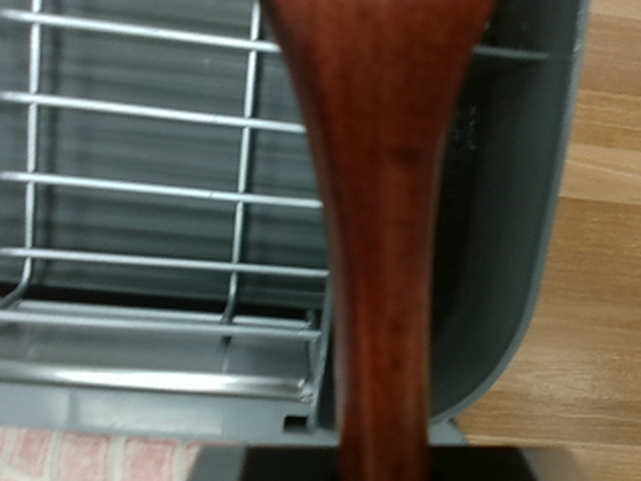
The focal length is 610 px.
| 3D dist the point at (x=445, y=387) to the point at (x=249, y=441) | 2.8 inches |
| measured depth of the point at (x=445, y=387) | 7.0 inches |
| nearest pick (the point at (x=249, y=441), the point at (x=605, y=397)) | the point at (x=249, y=441) |
